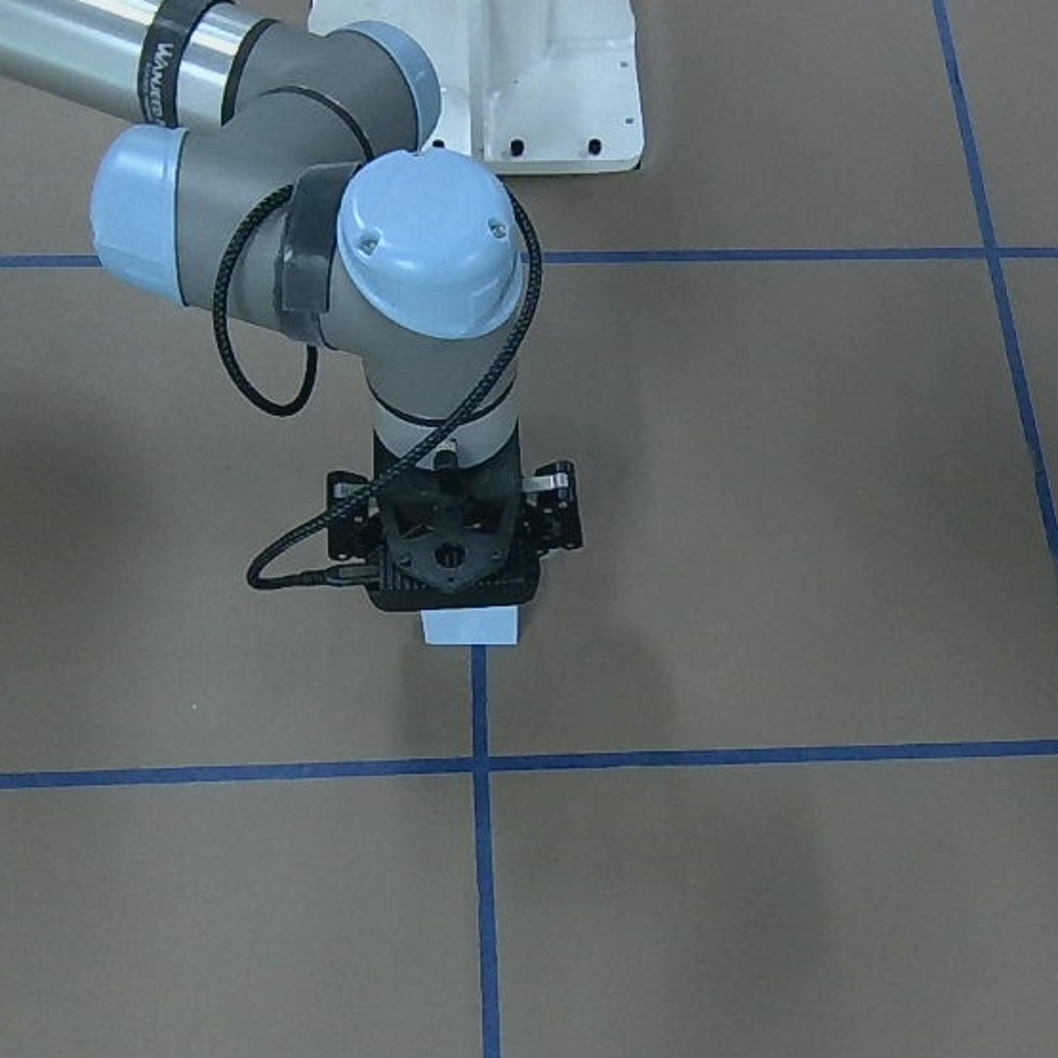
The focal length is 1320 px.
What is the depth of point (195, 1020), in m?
0.76
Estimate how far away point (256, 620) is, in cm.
87.1
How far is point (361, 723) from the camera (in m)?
0.84
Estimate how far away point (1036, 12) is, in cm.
113.3
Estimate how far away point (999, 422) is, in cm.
96.4
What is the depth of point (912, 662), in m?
0.88
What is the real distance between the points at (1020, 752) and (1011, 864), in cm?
7.5
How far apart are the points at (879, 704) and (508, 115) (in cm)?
54.5
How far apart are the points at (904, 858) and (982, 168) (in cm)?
57.5
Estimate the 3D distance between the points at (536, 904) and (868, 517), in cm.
35.7
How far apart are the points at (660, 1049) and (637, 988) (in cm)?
3.7
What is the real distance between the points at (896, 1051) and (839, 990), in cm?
4.7
